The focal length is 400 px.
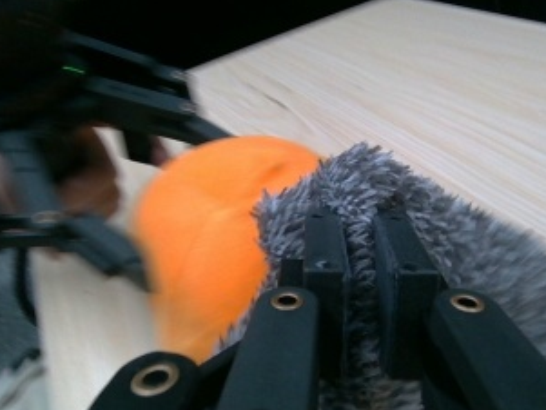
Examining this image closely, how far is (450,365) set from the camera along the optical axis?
0.191 feet

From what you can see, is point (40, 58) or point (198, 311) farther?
point (40, 58)

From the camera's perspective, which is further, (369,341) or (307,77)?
(307,77)

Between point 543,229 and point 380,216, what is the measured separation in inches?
7.86

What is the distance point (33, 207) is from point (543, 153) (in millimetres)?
328

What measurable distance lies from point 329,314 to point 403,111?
1.115 ft

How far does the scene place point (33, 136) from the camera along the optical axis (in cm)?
18.0

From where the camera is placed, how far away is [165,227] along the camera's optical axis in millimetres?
147

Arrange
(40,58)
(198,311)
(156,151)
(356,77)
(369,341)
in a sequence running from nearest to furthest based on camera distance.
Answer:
1. (369,341)
2. (198,311)
3. (40,58)
4. (156,151)
5. (356,77)

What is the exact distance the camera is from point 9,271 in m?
1.420

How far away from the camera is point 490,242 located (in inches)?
4.42

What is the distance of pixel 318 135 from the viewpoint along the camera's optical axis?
1.217 ft

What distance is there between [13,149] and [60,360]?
0.464 ft

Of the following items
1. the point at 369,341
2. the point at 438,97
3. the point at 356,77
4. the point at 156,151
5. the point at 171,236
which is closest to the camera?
the point at 369,341

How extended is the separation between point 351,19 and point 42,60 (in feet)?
1.710

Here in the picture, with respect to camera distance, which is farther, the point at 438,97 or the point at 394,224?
the point at 438,97

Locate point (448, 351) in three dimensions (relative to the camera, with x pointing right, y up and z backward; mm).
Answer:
(28, -23, -59)

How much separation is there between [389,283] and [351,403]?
0.092ft

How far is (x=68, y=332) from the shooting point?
261mm

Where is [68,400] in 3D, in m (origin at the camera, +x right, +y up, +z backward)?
(-0.110, -0.106, -0.225)

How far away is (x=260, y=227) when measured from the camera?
12.0 cm

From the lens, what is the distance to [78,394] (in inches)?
8.88

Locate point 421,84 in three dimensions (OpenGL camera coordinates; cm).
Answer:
(15.9, 12.9, -40.6)
